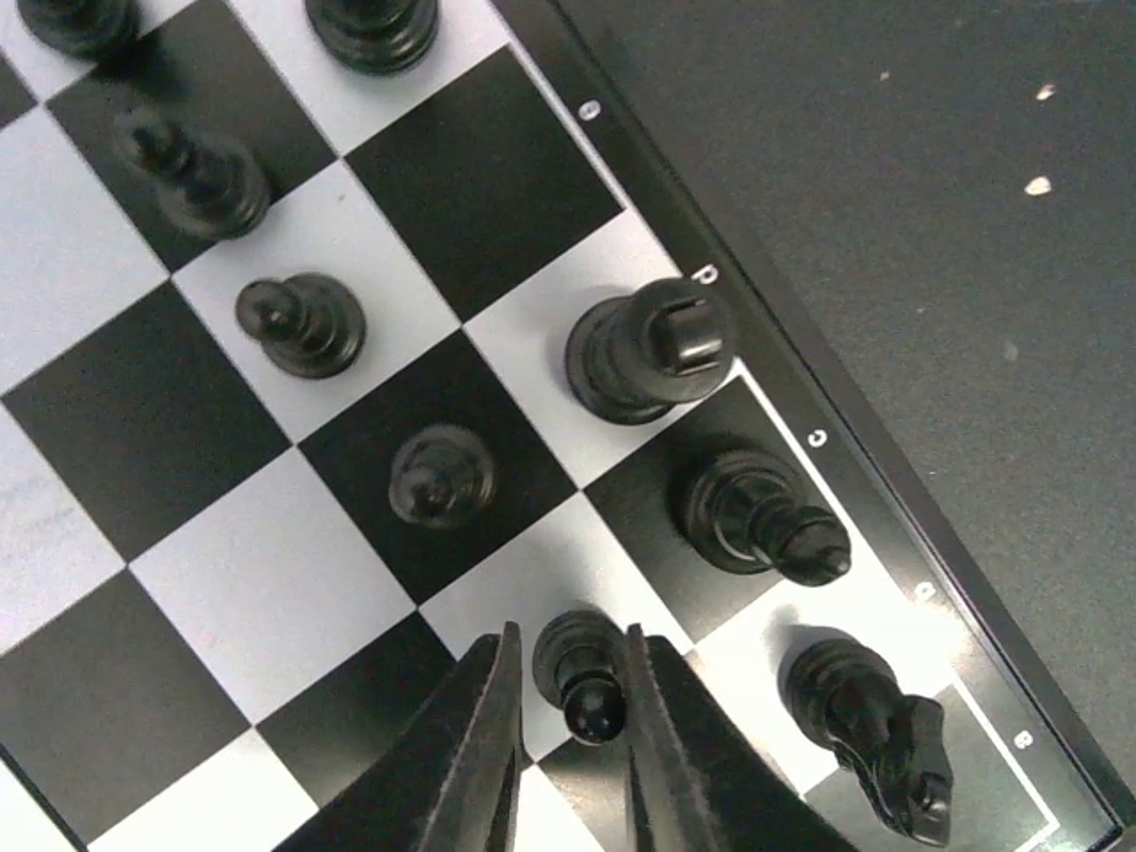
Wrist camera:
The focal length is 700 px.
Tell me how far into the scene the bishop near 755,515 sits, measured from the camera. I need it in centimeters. roughly 9.3 cm
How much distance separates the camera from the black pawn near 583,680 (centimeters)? roughly 9.5 cm
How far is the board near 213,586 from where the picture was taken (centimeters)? roughly 10.7 cm
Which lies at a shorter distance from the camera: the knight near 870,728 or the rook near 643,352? the rook
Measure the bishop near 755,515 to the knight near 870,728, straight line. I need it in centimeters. roughly 3.4 cm
